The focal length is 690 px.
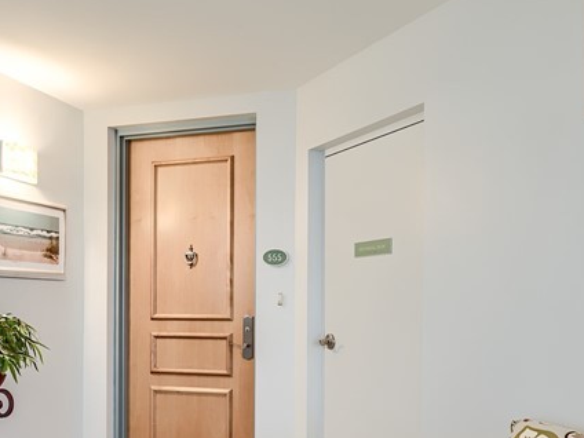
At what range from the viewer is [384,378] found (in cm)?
327

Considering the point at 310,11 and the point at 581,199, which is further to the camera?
the point at 310,11

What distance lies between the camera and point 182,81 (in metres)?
3.97

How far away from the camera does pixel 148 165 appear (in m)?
4.45

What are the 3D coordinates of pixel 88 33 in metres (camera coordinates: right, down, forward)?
(-0.93, -0.82, 3.25)

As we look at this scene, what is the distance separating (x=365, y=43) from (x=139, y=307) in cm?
210

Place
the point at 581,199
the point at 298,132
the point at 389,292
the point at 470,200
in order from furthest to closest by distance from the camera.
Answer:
1. the point at 298,132
2. the point at 389,292
3. the point at 470,200
4. the point at 581,199

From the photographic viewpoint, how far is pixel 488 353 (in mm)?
2600

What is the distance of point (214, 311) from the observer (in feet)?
13.7

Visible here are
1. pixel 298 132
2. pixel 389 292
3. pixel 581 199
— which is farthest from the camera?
pixel 298 132

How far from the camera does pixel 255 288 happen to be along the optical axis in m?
4.08

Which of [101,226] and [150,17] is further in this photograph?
[101,226]

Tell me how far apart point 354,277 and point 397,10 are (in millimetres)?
1250

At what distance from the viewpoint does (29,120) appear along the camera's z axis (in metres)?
3.92

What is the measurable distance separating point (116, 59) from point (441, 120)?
5.43 ft

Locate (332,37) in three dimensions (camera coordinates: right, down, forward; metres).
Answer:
(0.18, -0.81, 3.39)

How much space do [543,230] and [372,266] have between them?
3.61 feet

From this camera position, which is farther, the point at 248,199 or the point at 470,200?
the point at 248,199

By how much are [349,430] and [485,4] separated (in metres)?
2.04

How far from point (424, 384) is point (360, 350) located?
2.05ft

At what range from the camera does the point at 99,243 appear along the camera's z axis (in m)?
4.30

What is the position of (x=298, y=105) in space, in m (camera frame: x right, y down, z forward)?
(0.02, -0.62, 4.06)

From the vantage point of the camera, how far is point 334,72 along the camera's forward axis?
3.77 m
